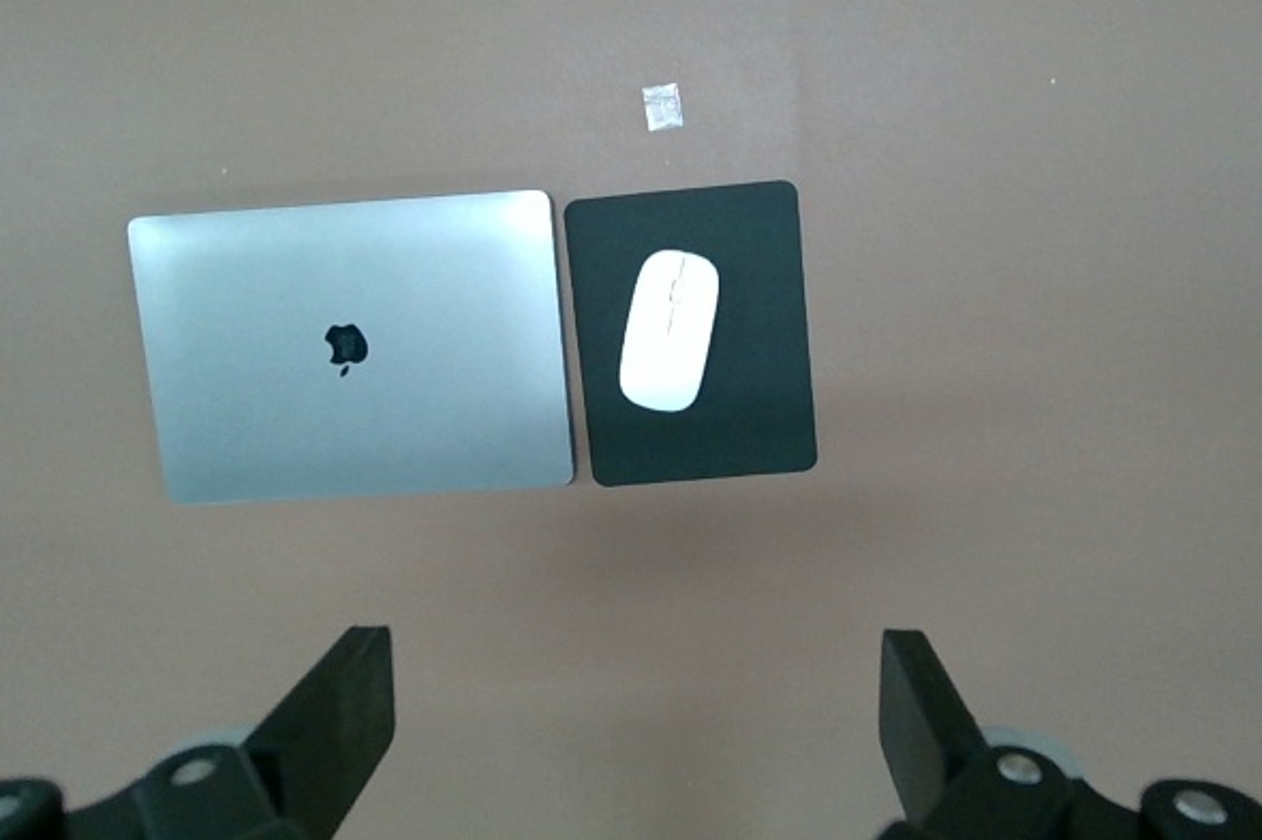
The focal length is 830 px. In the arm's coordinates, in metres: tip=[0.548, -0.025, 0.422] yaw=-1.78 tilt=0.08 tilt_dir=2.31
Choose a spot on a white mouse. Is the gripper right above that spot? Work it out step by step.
White mouse: at (668, 336)
Spot straight below the gripper: (705, 333)
Offset right in the image ≈ -0.025 m
Offset up in the image ≈ -0.001 m
Image right, in the arm's axes = (cos(yaw), sin(yaw)) = (cos(-1.78), sin(-1.78)) = (-0.208, -0.978)
Image up, in the arm's axes = (-sin(yaw), cos(yaw)) = (0.978, -0.208)
Move = offset right × image right + offset up × image up = -0.025 × (-0.208, -0.978) + (-0.001) × (0.978, -0.208) = (0.004, 0.025) m
New position = tip + move = (0.548, -0.025) + (0.004, 0.025) = (0.552, 0.000) m
Length of the move = √(0.004² + 0.025²) = 0.025 m
Lined up (within 0.02 m)? 0.025 ≥ 0.02, so no
